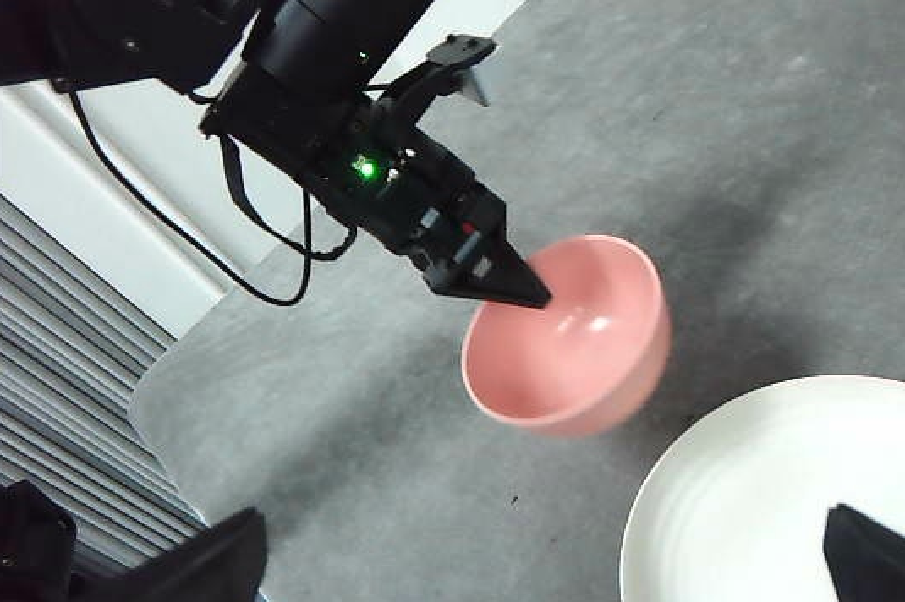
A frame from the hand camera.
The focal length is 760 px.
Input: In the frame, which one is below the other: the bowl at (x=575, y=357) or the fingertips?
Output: the fingertips
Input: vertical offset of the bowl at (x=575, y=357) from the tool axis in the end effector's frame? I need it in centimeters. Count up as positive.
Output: -10.0
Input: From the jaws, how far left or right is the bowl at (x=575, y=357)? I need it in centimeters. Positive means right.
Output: 1.9
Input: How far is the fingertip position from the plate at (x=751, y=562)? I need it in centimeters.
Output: 29.4
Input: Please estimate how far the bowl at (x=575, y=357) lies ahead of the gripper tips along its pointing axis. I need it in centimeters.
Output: 32.3
